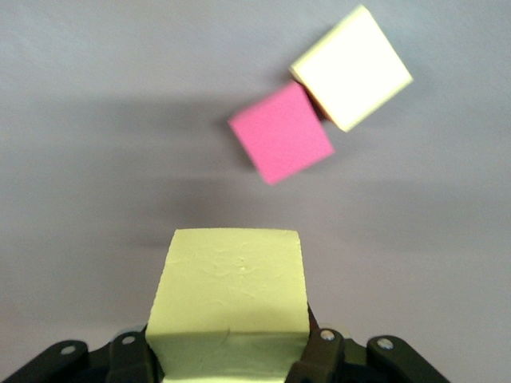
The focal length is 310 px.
A straight line from the yellow block at x=352, y=68 to the loose red block at x=281, y=133 would be 6.8 cm long.
A gripper closing on the loose red block at x=281, y=133 needs an opening of about 6.1 cm.
